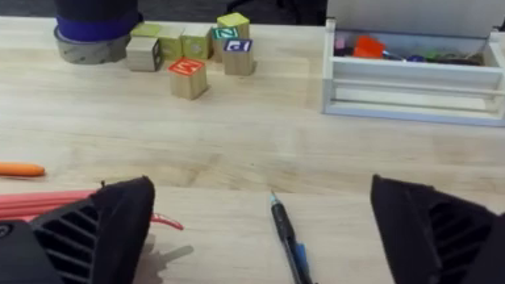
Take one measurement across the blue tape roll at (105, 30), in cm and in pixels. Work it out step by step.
Actual span ≈ 8.5 cm
Edges: (60, 30), (136, 24)
Span in the image = √((136 − 60)² + (30 − 24)²) = 76 px
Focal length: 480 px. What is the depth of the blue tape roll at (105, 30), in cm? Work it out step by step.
Depth = focal length × actual span / span in the image = 480 × 8.5 / 76 = 53.7 cm
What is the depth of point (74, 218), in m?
0.150
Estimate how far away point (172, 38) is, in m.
0.552
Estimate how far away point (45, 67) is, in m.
0.559
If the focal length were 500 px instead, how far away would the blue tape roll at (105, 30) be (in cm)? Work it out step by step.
Depth = focal length × actual span / span in the image = 500 × 8.5 / 76 = 55.9 cm
